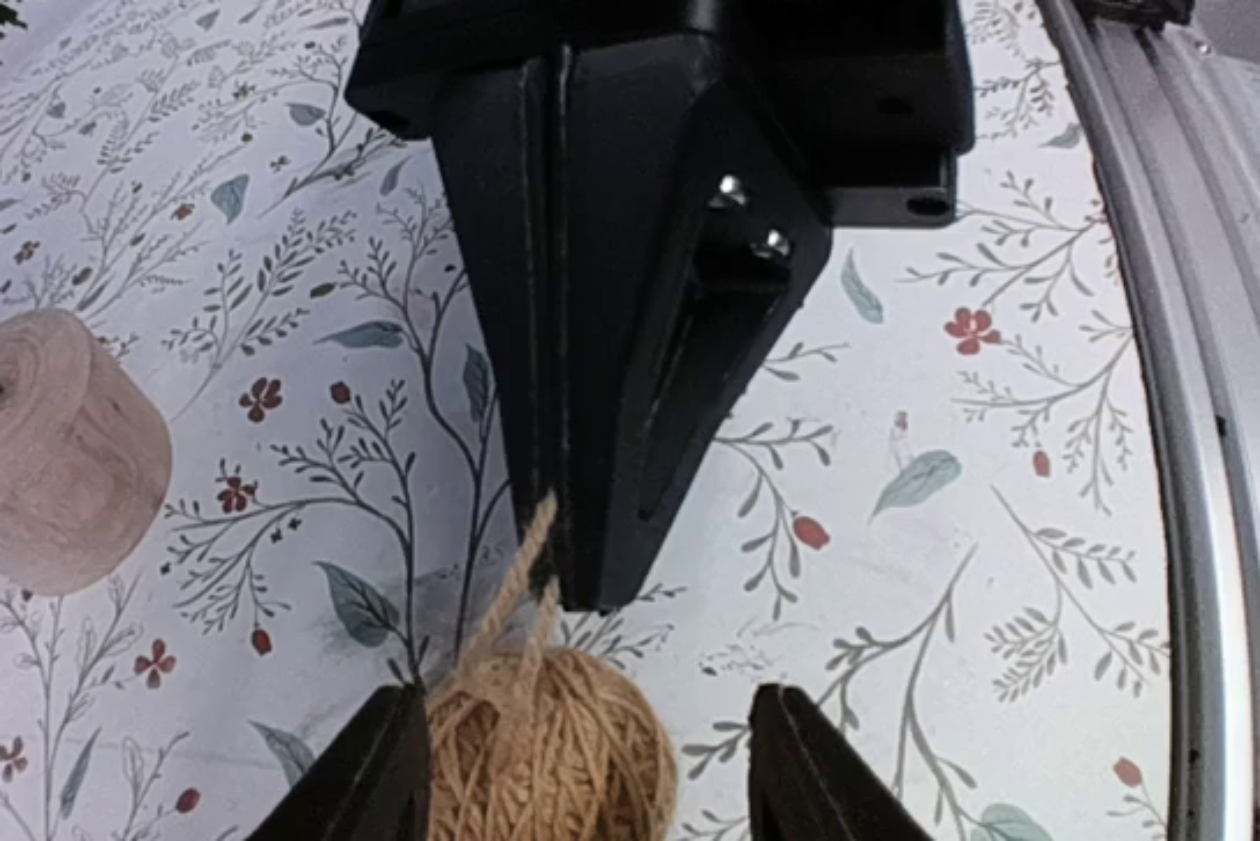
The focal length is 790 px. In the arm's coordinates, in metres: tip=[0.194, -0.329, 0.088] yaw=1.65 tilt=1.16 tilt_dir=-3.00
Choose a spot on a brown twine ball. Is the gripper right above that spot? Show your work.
Brown twine ball: at (554, 761)
Where the gripper would land: (614, 760)
Error right in the picture ≈ -0.009 m
Error up in the picture ≈ 0.000 m
Picture right, in the arm's axes = (cos(yaw), sin(yaw)) = (cos(1.65), sin(1.65)) = (-0.079, 0.997)
Picture up, in the arm's axes = (-sin(yaw), cos(yaw)) = (-0.997, -0.079)
Move = error right × picture right + error up × picture up = -0.009 × (-0.079, 0.997) + 0.000 × (-0.997, -0.079) = (0.001, -0.009) m
Goal = tip + move = (0.194, -0.329) + (0.001, -0.009) = (0.195, -0.338) m
Length of the move = √(0.001² + (-0.009)²) = 0.009 m
Lined up (within 0.02 m)? 0.009 < 0.02, so yes
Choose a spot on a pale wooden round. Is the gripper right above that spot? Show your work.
Pale wooden round: at (49, 483)
Where the gripper would land: (614, 760)
Error right in the picture ≈ -0.155 m
Error up in the picture ≈ 0.062 m
Picture right, in the arm's axes = (cos(yaw), sin(yaw)) = (cos(1.65), sin(1.65)) = (-0.079, 0.997)
Picture up, in the arm's axes = (-sin(yaw), cos(yaw)) = (-0.997, -0.079)
Move = error right × picture right + error up × picture up = -0.155 × (-0.079, 0.997) + 0.062 × (-0.997, -0.079) = (-0.050, -0.159) m
Goal = tip + move = (0.194, -0.329) + (-0.050, -0.159) = (0.144, -0.488) m
Length of the move = √((-0.050)² + (-0.159)²) = 0.167 m
Lined up (within 0.02 m)? 0.167 ≥ 0.02, so no
